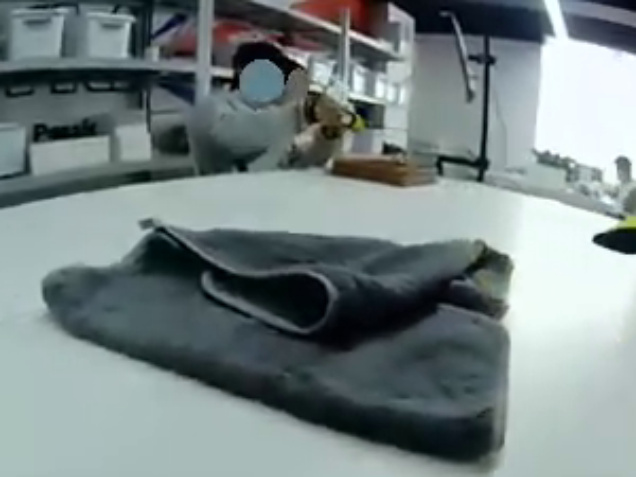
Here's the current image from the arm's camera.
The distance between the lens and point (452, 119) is 573.1 cm.
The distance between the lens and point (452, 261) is 39.2 cm.
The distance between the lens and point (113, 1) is 244.2 cm.
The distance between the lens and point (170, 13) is 282.8 cm.
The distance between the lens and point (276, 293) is 31.1 cm.
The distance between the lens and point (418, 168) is 144.2 cm.
